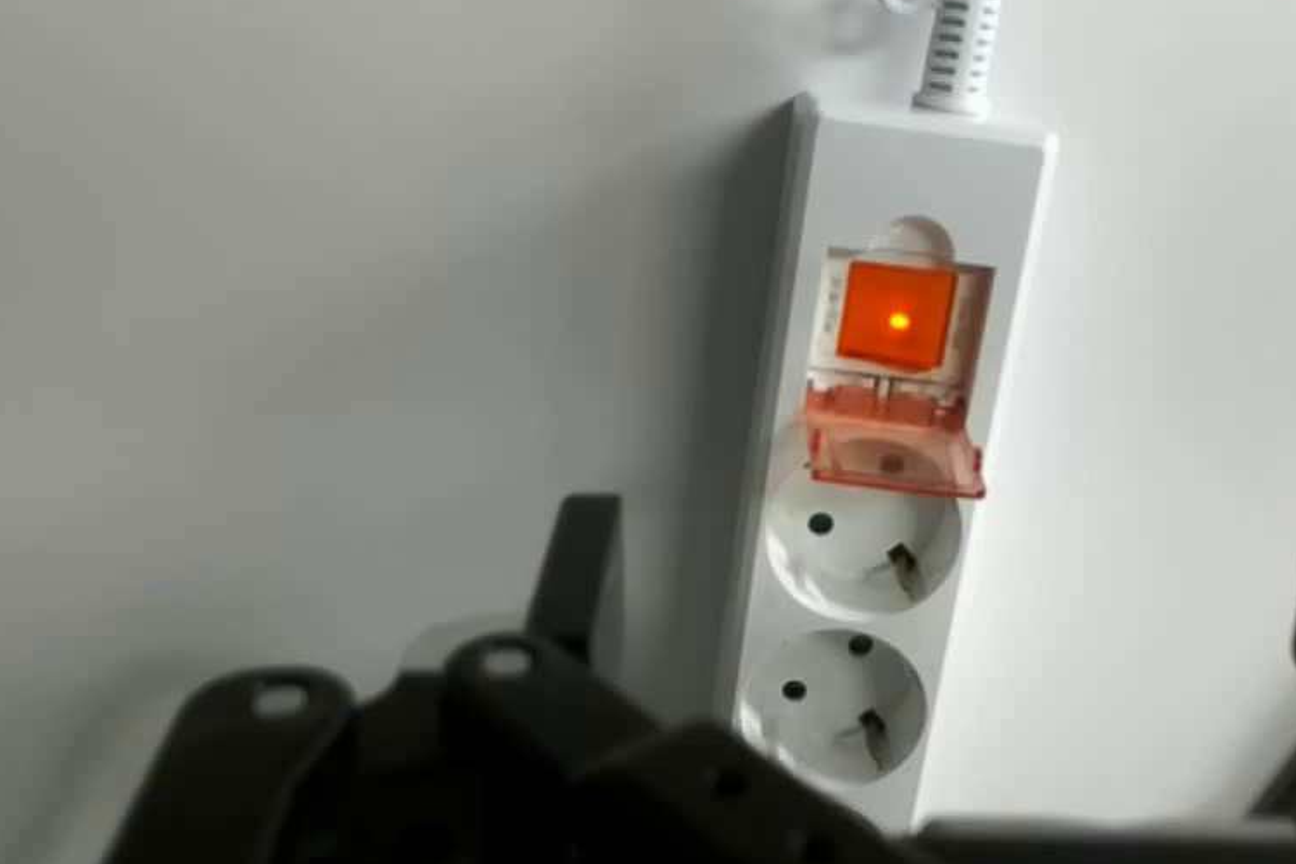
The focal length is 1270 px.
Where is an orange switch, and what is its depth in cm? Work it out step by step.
Position in the image: (897, 311)
Edges: (844, 308), (948, 323)
Size in the image = √((948 - 844)² + (323 - 308)²) = 105 px
True size ≈ 2.1 cm
Depth = focal length × true size / size in the image = 1270 × 2.1 / 105 = 25.4 cm
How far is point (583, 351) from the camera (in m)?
0.287
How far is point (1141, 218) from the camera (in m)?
0.278
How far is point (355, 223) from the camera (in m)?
0.278
